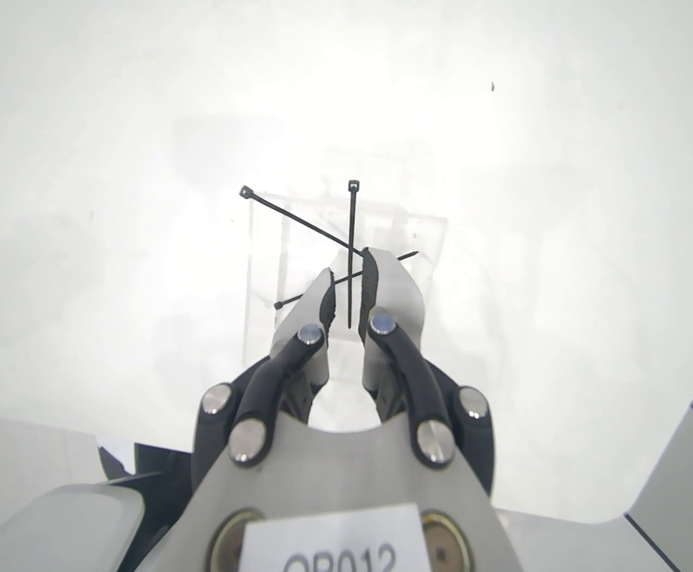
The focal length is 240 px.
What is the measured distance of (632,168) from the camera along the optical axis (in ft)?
0.457

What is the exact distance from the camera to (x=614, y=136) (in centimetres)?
13.6

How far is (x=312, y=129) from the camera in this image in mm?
145

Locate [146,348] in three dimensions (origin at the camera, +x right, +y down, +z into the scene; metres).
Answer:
(-0.158, 0.059, 0.179)

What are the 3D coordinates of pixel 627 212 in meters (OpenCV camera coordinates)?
(0.160, -0.034, 0.144)

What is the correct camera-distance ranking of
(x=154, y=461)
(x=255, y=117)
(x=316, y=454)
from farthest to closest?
(x=154, y=461) → (x=255, y=117) → (x=316, y=454)

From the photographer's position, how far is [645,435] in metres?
0.183

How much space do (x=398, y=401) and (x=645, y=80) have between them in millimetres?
209

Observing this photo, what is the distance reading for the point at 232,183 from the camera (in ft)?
0.504

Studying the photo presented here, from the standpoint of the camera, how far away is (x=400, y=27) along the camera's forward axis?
132 millimetres

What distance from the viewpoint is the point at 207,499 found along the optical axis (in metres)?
0.053

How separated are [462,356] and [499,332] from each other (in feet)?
0.098

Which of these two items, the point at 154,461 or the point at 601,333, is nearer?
the point at 601,333

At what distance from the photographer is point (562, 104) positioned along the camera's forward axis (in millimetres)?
134

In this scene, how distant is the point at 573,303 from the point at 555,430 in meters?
0.102

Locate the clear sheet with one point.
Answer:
(424, 233)

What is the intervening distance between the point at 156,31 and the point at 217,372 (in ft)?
0.713
